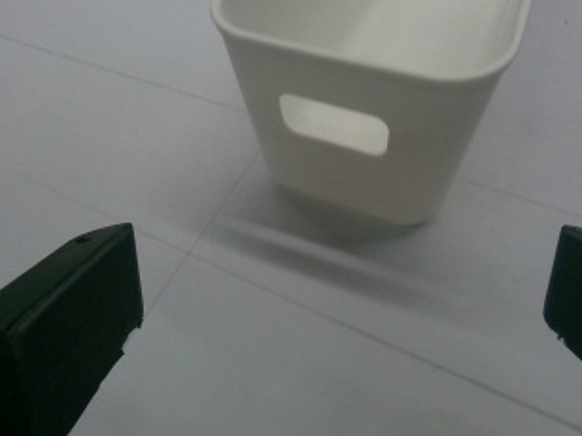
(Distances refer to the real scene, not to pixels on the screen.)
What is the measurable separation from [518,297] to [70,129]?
0.263 metres

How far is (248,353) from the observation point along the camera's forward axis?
0.175m

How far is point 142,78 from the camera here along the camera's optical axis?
10.77 inches

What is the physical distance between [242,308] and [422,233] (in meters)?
0.091

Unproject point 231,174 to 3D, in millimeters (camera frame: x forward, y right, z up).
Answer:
(225, -32, 24)

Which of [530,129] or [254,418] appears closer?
[254,418]

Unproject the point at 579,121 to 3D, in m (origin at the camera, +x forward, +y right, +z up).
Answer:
(0.221, 0.160, 0.054)

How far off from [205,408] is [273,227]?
0.086 m

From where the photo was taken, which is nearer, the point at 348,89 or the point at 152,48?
the point at 348,89

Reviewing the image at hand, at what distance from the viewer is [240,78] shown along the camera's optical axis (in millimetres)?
150

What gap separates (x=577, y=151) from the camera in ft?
0.693

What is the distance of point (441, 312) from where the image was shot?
175 millimetres

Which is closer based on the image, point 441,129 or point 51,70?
point 441,129

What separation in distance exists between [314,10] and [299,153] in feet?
0.308

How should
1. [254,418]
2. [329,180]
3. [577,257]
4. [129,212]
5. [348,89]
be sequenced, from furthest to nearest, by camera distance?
[129,212] → [329,180] → [254,418] → [348,89] → [577,257]

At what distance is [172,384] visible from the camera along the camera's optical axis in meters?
0.171

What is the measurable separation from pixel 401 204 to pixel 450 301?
47 mm

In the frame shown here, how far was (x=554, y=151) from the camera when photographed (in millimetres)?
213

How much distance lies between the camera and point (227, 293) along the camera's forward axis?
189mm

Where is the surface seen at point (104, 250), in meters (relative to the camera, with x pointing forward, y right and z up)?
(0.078, -0.035, -0.006)

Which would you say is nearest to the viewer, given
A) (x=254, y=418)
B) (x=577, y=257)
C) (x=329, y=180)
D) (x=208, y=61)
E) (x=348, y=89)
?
(x=577, y=257)

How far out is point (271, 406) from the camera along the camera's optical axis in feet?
0.535

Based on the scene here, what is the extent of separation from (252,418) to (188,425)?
0.025m
